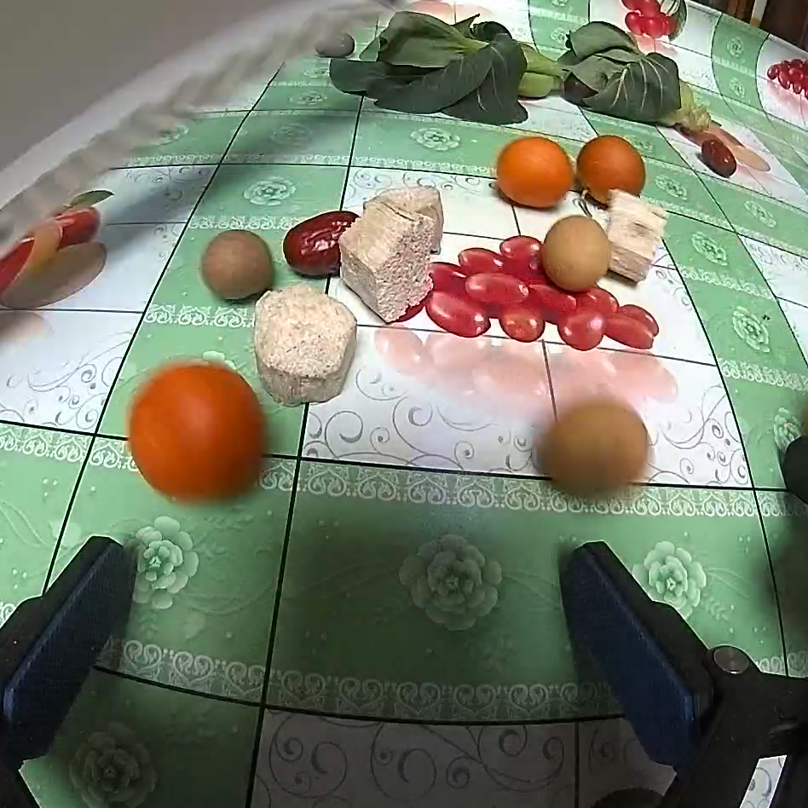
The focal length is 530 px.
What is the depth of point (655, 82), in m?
0.244
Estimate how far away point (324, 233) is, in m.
0.157
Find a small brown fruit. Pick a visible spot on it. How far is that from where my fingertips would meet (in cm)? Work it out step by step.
Where the fingertips would meet: at (347, 543), depth: about 13.1 cm
Small brown fruit: at (238, 266), depth: about 14.9 cm
Forward = object depth - fingertip depth = 14.9 - 13.1 = 1.8 cm
Right of the fingertips: about -3.2 cm
Down from the fingertips: about -7.6 cm
Total distance = sqrt(forward^2 + right^2 + down^2) = sqrt(1.8^2 + (-3.2)^2 + (-7.6)^2) = 8.4 cm
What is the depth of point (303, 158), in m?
0.217
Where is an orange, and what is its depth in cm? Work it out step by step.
Location: (195, 424)
Opposite edges: (190, 363), (201, 501)
Span in the image = sqrt((201 - 190)^2 + (501 - 363)^2) = 138 px
Actual span: about 3.0 cm
Depth = focal length * actual span / span in the image = 530 * 3.0 / 138 = 11.5 cm
